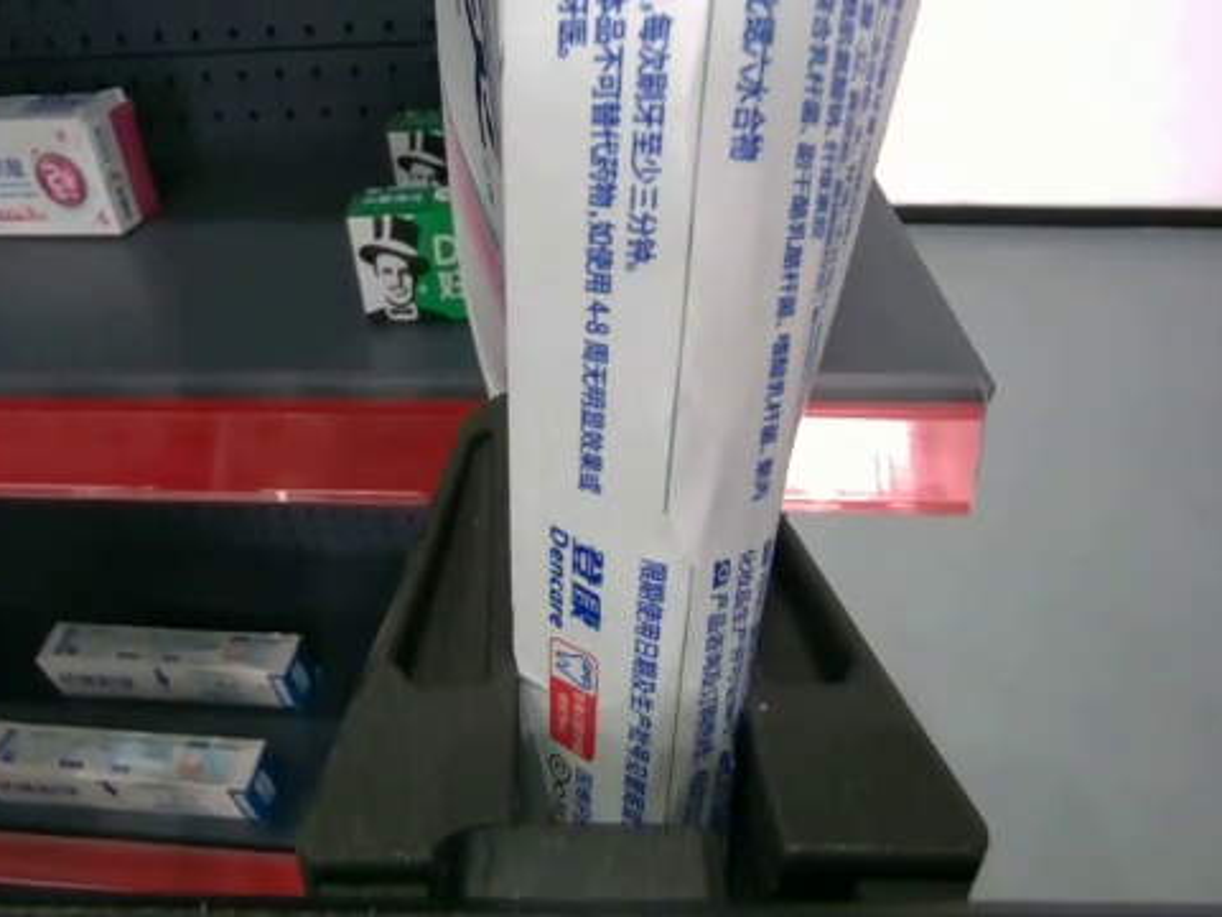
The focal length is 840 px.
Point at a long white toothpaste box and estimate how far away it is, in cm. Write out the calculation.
Pixel: (44, 765)
Endpoints: (120, 808), (125, 732)
Size in the image = √((125 − 120)² + (808 − 732)²) = 76 px
True size ≈ 5.7 cm
Depth = focal length × true size ÷ size in the image = 840 × 5.7 ÷ 76 = 63.0 cm
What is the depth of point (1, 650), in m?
0.755
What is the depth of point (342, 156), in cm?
52.3
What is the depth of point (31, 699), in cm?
71.8
